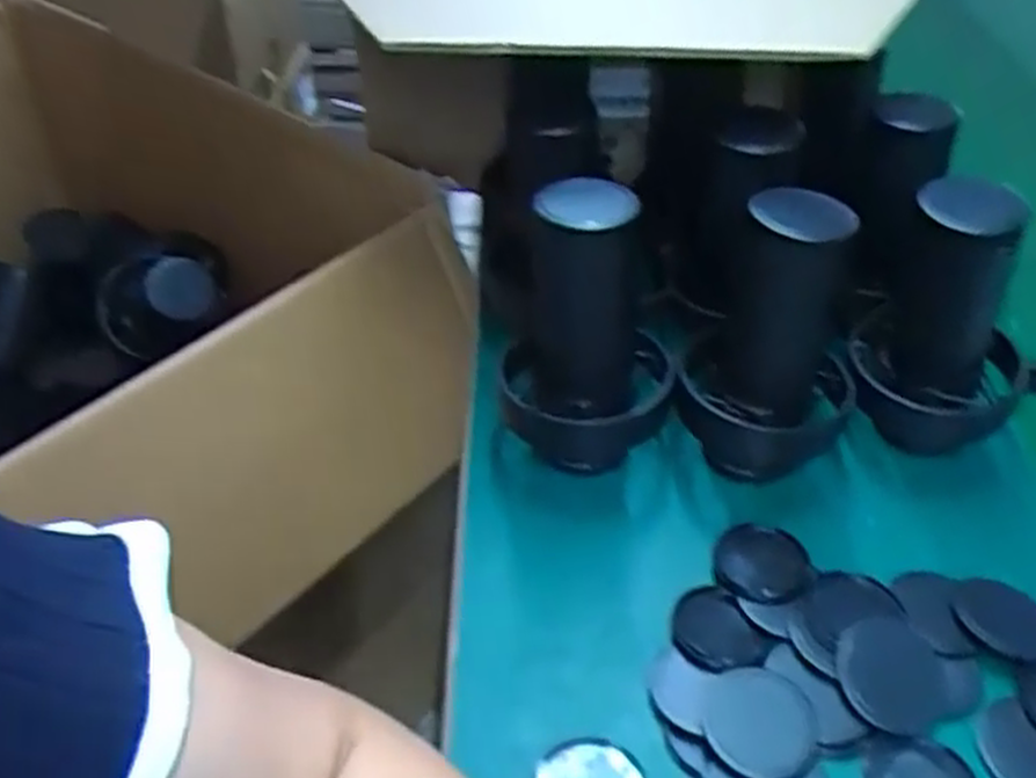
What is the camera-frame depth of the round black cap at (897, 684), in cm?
43.2
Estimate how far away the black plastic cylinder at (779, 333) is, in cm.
49.7
